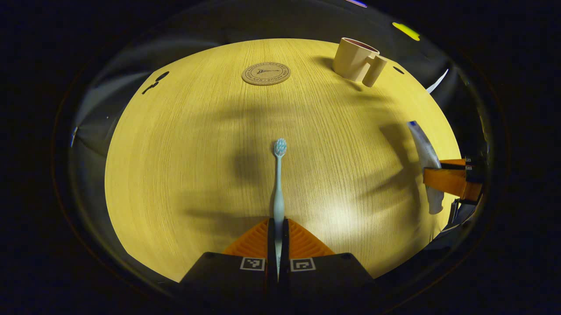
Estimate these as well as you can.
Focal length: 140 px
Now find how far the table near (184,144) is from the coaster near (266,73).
193 mm
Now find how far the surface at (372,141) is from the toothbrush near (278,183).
151 mm
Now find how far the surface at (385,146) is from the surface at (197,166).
262 mm
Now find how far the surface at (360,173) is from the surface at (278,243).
132 mm
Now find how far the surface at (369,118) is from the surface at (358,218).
169 mm
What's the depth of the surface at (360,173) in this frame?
154 mm
